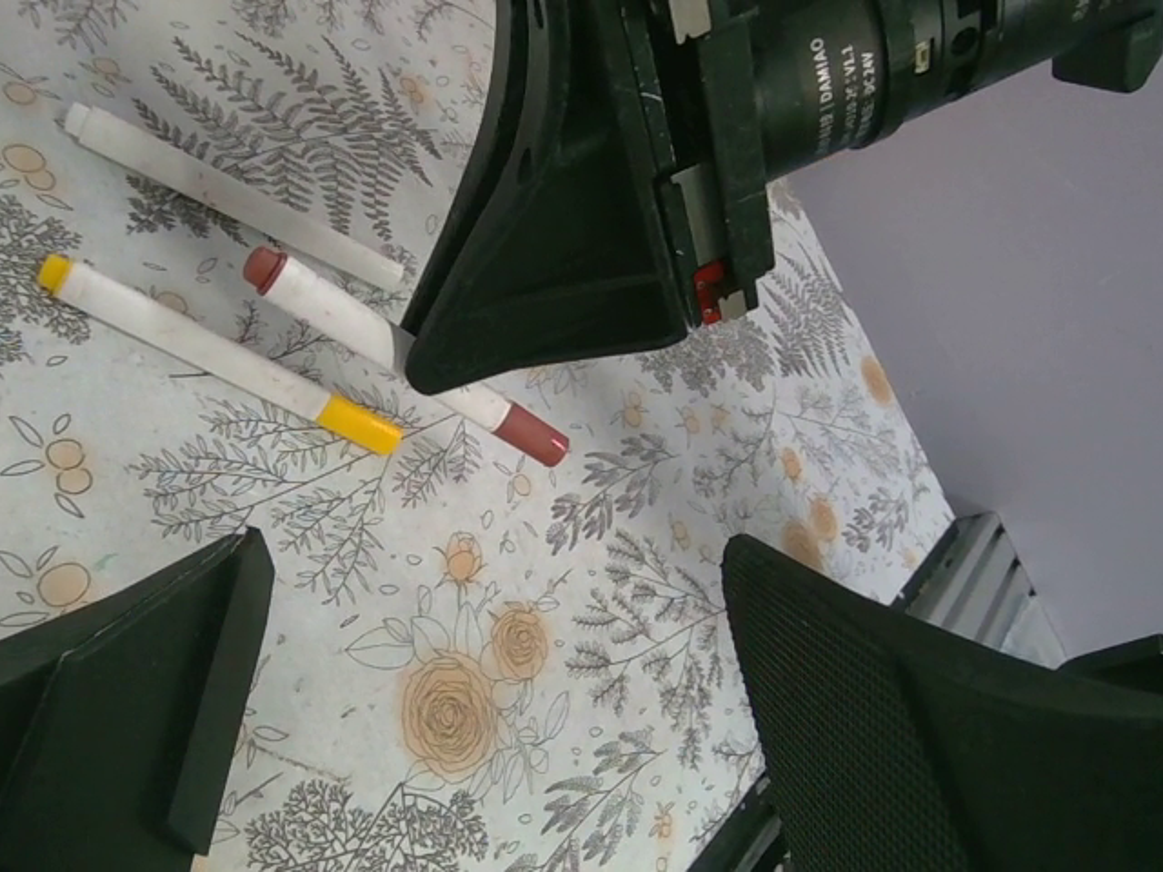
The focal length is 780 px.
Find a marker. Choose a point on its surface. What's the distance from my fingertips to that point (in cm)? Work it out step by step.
Where the fingertips would meet: at (490, 543), depth ≈ 14.9 cm
Marker: at (77, 286), depth ≈ 22.6 cm
Ahead = object depth - fingertip depth = 22.6 - 14.9 = 7.7 cm
Right of the fingertips ≈ -12.2 cm
Down from the fingertips ≈ -6.5 cm
Straight-line distance = √(ahead² + right² + down²) = √(7.7² + (-12.2)² + (-6.5)²) = 15.8 cm
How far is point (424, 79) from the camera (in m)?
0.37
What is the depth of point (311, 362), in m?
0.28
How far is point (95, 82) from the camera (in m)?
0.26
